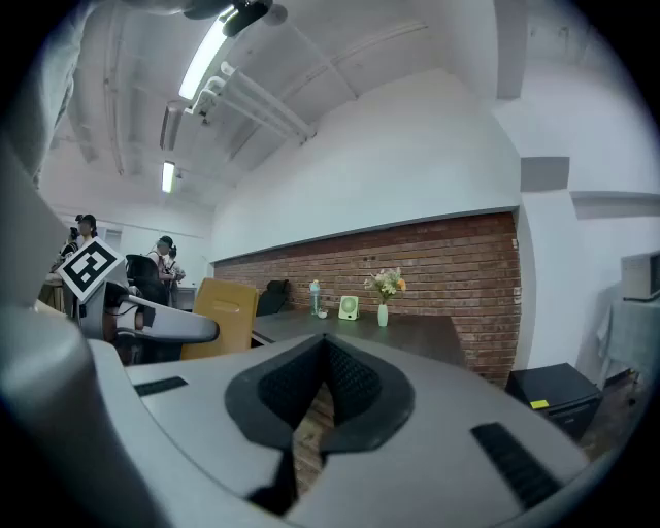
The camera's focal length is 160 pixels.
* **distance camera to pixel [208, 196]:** 3.51 metres
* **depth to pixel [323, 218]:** 1.43 metres
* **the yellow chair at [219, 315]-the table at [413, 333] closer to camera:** The yellow chair
